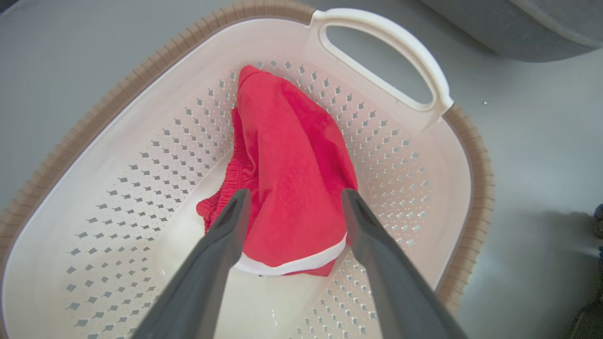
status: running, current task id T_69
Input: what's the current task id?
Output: T_69
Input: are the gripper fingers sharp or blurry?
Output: blurry
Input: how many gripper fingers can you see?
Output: two
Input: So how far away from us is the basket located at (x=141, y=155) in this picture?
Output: 20.6 cm
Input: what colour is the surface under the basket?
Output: grey
